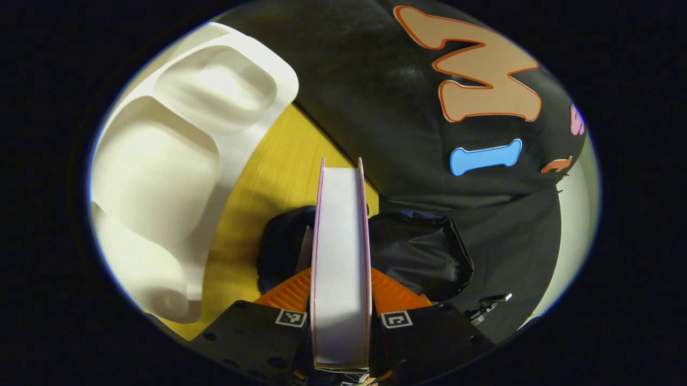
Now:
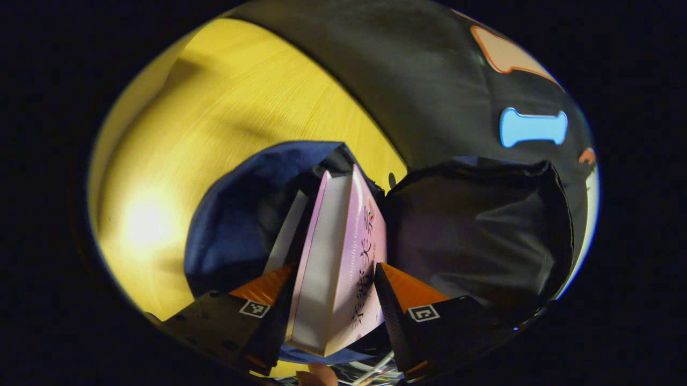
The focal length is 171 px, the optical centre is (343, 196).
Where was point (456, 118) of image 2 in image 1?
[414, 161]
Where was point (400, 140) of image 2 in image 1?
[371, 176]
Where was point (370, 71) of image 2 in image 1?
[350, 132]
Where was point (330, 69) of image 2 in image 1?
[320, 128]
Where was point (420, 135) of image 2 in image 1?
[386, 173]
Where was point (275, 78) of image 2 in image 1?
[284, 144]
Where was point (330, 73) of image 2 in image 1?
[319, 130]
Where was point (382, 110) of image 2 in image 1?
[358, 157]
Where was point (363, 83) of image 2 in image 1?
[344, 139]
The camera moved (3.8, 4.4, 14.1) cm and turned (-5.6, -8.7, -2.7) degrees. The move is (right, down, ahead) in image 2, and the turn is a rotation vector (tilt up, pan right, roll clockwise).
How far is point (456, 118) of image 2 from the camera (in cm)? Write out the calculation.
Same point in image 1: (414, 161)
Lens distortion: too large to triangulate
Depth by eye ≈ 28.1 cm
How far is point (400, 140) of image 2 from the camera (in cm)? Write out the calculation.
Same point in image 1: (371, 176)
Lens distortion: too large to triangulate
Depth by eye ≈ 42.7 cm
